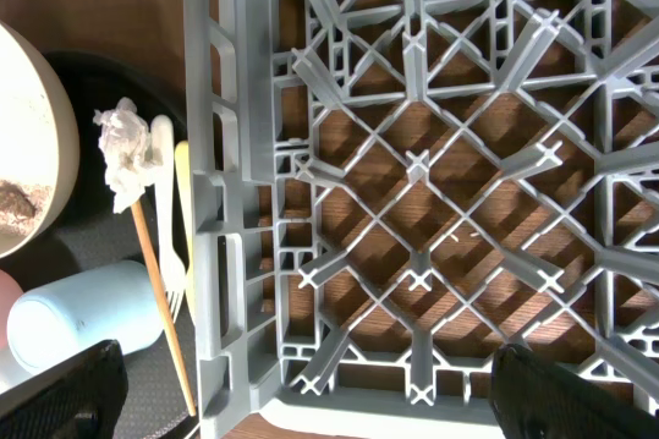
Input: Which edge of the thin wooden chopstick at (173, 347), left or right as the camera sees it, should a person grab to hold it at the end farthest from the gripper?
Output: Left.
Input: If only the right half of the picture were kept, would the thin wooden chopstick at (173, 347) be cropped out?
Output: Yes.
